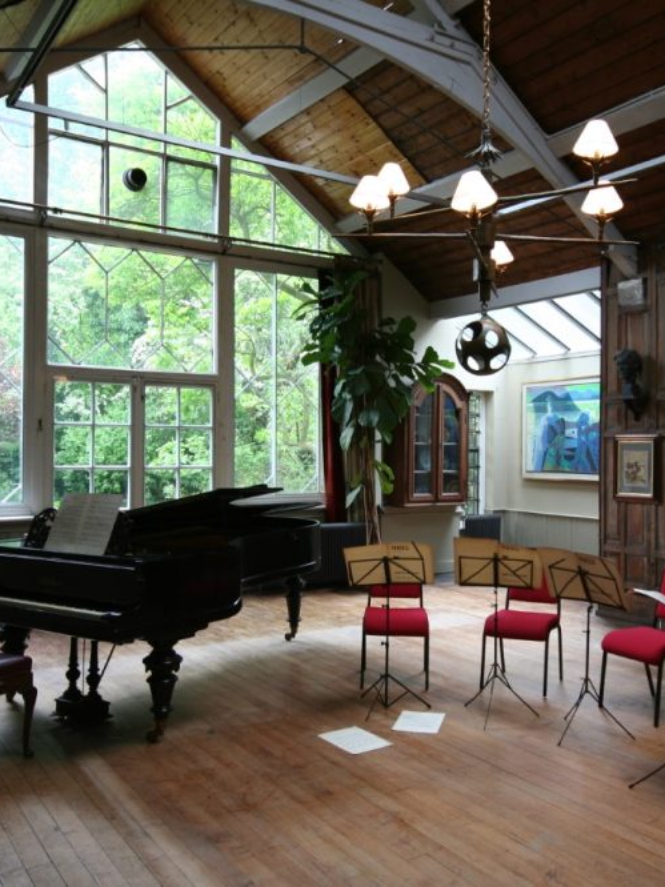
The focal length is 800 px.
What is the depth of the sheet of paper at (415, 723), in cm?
444.1
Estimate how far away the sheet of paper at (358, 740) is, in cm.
416.0
